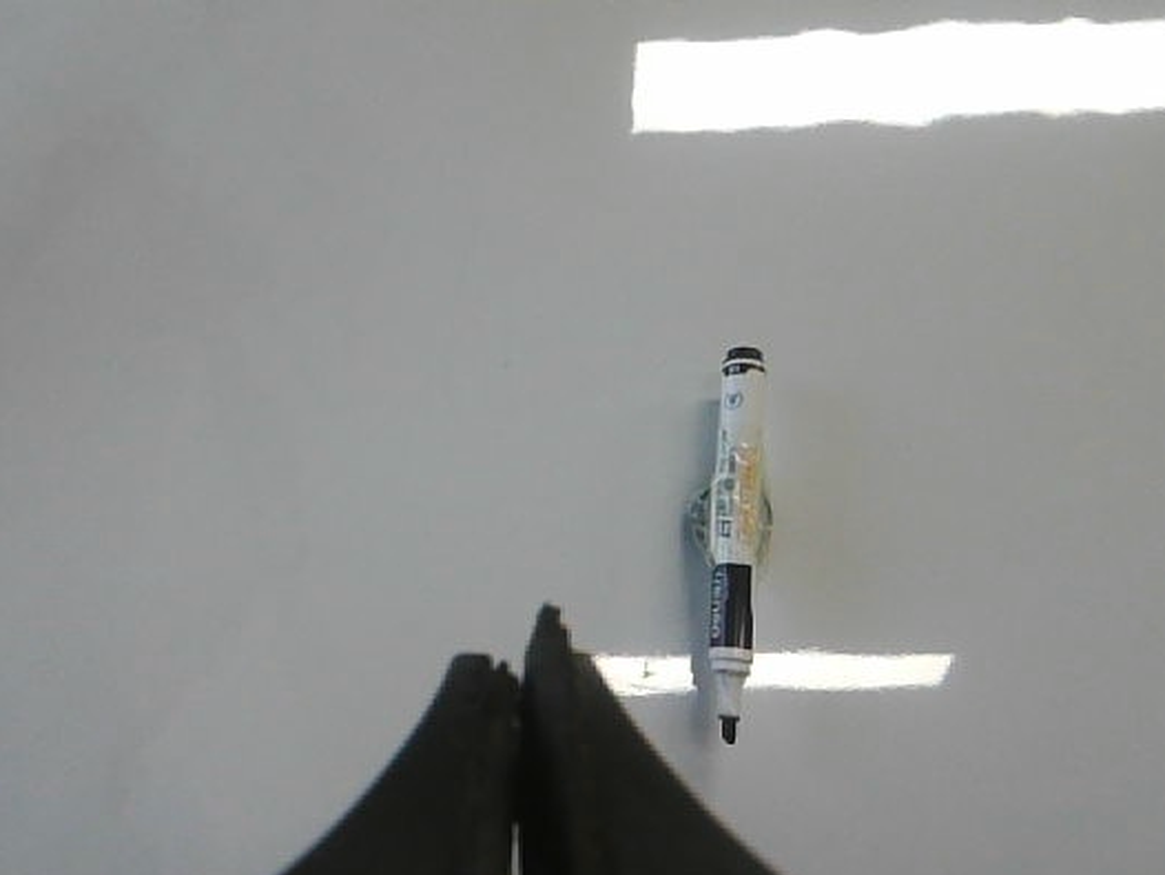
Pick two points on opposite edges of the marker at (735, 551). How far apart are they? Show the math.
True size ≈ 13.5 cm
Endpoints: (722, 727), (751, 349)
Apparent size = √((751 - 722)² + (727 - 349)²) = 379 px
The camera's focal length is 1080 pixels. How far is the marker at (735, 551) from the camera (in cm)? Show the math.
Distance from the camera = focal length · true size / apparent size = 1080 · 13.5 / 379 = 38.5 cm
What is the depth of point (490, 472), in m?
0.41
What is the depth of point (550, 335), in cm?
42.2
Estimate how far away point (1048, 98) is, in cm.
44.7
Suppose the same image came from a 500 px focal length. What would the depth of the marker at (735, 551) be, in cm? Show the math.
Distance from the camera = focal length · true size / apparent size = 500 · 13.5 / 379 = 17.8 cm
